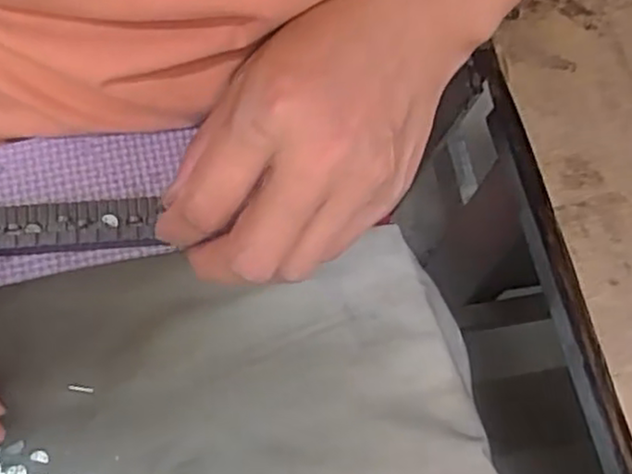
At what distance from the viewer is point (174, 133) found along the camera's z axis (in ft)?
0.935

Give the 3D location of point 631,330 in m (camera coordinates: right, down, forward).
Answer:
(0.115, 0.035, 0.260)

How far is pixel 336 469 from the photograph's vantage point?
250 millimetres

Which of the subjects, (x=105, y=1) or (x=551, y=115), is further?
(x=551, y=115)

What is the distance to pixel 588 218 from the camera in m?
0.275

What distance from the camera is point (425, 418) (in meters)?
0.265

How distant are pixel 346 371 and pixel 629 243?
120 millimetres

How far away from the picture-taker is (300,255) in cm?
22.3

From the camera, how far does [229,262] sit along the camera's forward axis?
21.6 centimetres

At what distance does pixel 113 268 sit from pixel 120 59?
81 millimetres

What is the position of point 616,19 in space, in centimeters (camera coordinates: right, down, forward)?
(12.9, -9.4, 31.2)

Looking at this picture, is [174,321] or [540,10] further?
[540,10]

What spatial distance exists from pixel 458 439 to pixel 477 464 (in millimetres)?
12

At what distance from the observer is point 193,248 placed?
0.768 ft

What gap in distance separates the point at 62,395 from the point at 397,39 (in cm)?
17.6

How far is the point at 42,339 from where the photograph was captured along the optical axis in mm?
245

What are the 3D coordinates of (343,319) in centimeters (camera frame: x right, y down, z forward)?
(1.0, 3.4, 27.3)

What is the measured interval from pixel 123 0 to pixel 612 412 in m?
0.227

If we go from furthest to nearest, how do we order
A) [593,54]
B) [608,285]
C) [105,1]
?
[593,54] > [608,285] > [105,1]

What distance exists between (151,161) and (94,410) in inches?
4.19

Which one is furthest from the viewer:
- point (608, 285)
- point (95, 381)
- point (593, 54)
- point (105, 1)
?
point (593, 54)

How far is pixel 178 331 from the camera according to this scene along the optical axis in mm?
256
